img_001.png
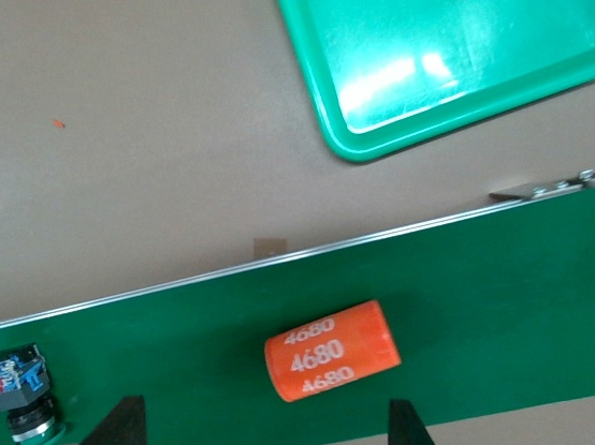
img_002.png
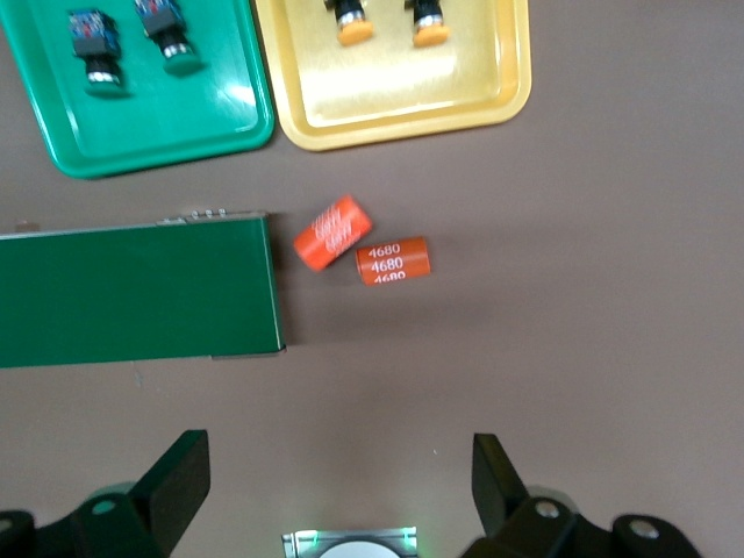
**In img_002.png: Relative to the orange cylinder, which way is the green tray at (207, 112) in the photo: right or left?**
left

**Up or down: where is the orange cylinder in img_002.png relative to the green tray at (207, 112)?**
down

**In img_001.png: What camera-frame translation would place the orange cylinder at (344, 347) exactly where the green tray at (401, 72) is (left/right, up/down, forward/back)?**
0.059 m right; 0.190 m up; 0.123 m forward

